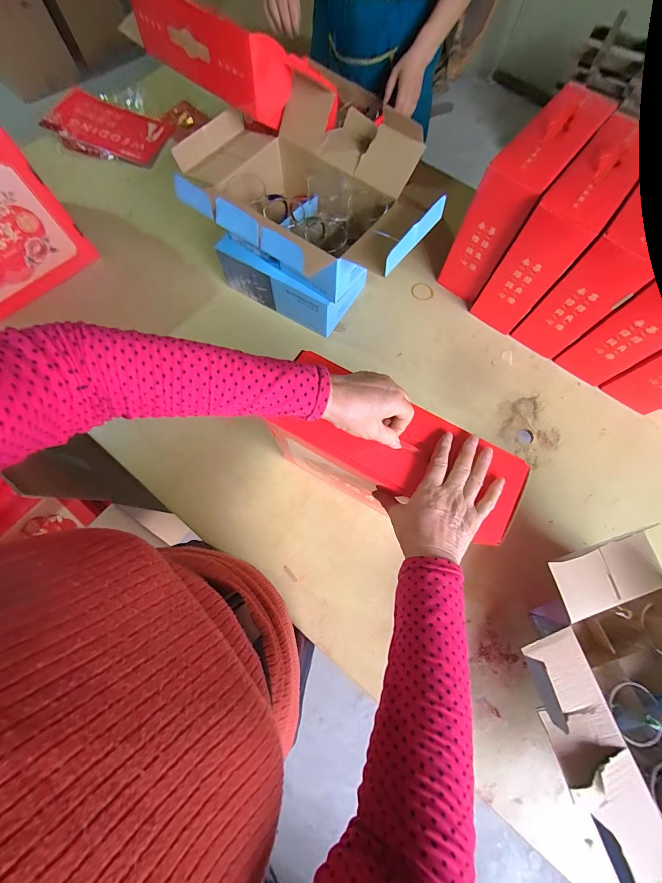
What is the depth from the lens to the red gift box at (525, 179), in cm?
71.7
